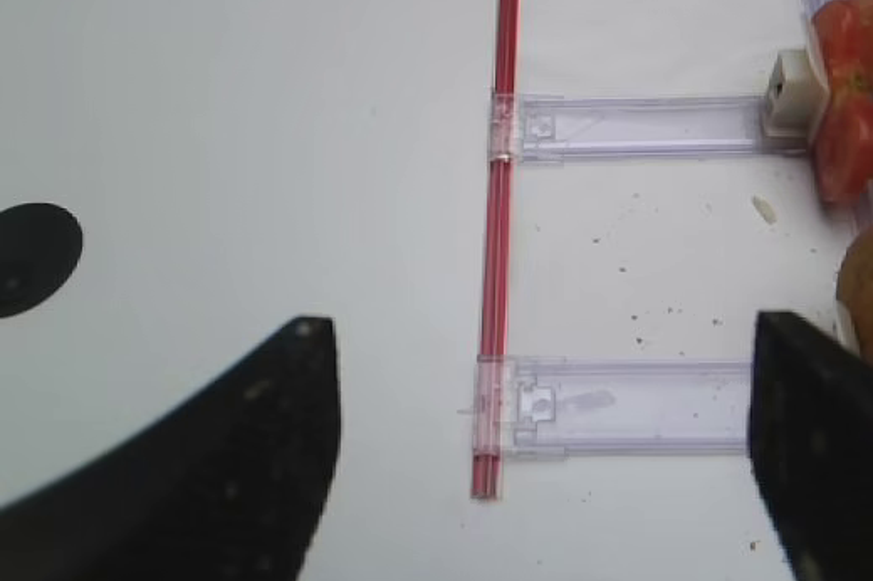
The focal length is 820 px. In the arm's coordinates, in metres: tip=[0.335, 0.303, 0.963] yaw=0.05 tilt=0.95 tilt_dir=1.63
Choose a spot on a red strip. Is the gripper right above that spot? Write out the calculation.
Red strip: pixel (497, 210)
Spot straight below the gripper: (547, 579)
Offset right in the picture ≈ -0.020 m
Offset up in the picture ≈ 0.155 m
Picture right, in the arm's axes = (cos(yaw), sin(yaw)) = (cos(0.05), sin(0.05)) = (0.999, 0.050)
Picture up, in the arm's axes = (-sin(yaw), cos(yaw)) = (-0.050, 0.999)
Move = offset right * picture right + offset up * picture up = -0.020 * (0.999, 0.050) + 0.155 * (-0.050, 0.999) = (-0.028, 0.154) m
New position = tip + move = (0.335, 0.303) + (-0.028, 0.154) = (0.307, 0.457) m
Length of the move = sqrt((-0.028)^2 + 0.154^2) = 0.157 m
Lined up (within 0.02 m)? 0.157 >= 0.02, so no
